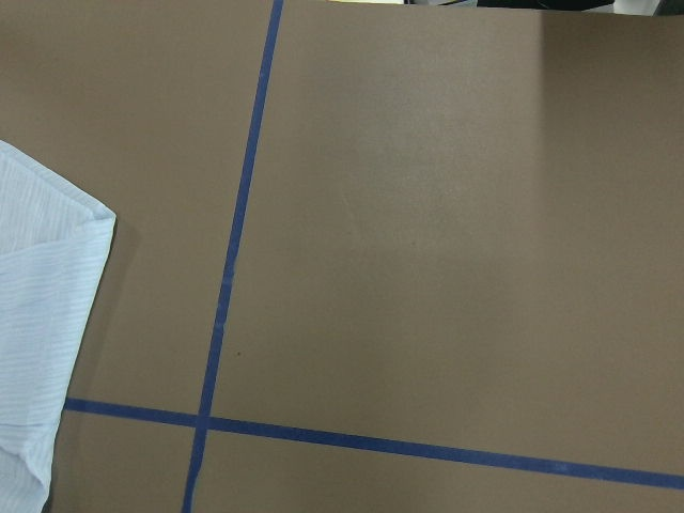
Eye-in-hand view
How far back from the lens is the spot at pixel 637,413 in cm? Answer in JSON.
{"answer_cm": 37.5}

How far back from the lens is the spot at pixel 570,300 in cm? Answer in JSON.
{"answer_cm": 39.9}

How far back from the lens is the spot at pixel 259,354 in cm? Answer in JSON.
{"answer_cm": 40.9}

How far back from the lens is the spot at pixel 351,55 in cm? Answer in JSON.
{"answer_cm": 46.7}

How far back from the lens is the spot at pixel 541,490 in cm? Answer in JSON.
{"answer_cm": 36.8}

